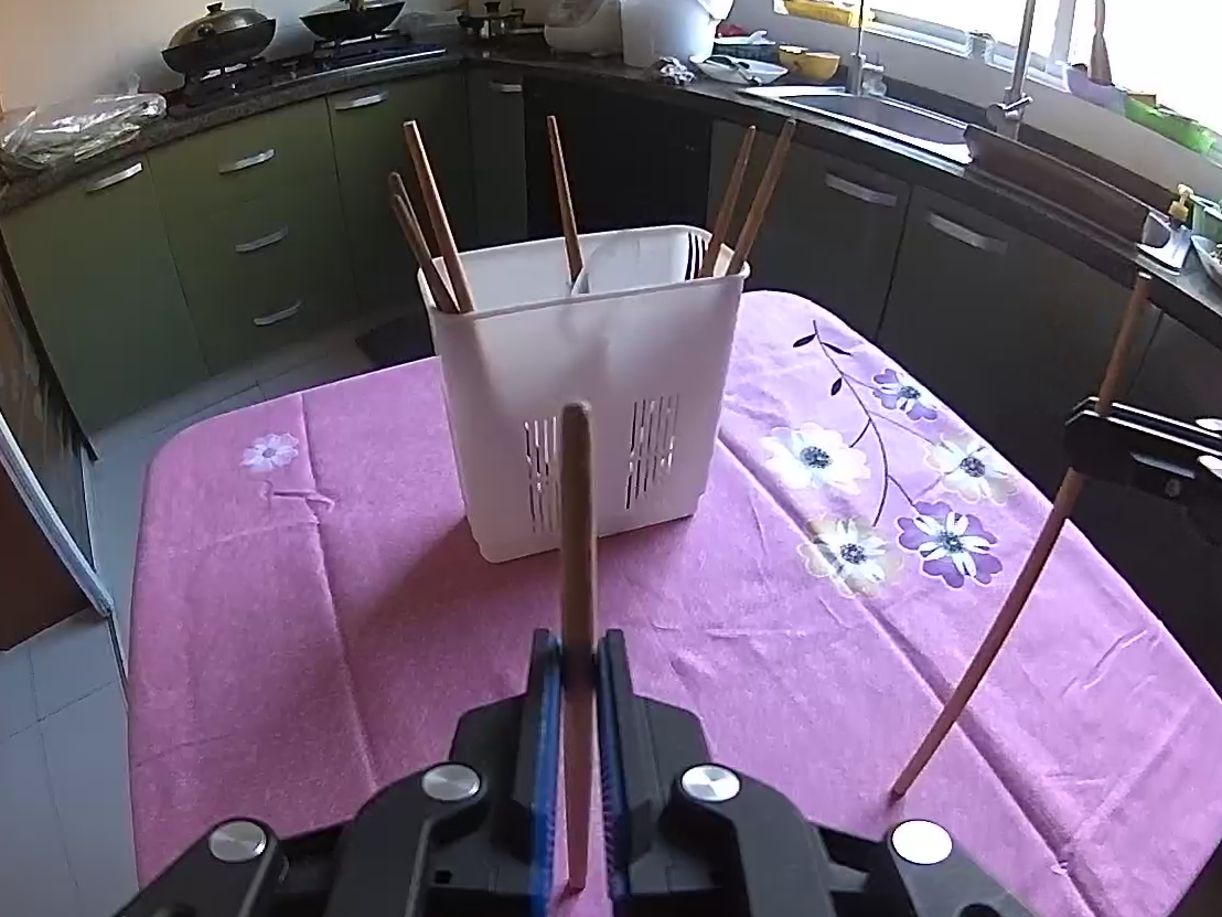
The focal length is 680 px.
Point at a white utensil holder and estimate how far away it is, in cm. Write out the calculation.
Location: (645, 358)
Endpoints: (448, 414), (728, 357)
Size in pixels = sqrt((728 - 448)^2 + (414 - 357)^2) = 286 px
Actual size: about 13.6 cm
Depth = focal length * actual size / size in pixels = 680 * 13.6 / 286 = 32.3 cm
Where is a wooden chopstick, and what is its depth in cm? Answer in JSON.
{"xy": [461, 283], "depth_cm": 23.4}
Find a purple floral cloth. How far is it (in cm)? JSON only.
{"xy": [320, 611], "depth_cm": 34.9}
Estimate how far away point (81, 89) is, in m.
1.306
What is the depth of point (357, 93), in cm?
145.4
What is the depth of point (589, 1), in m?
1.298
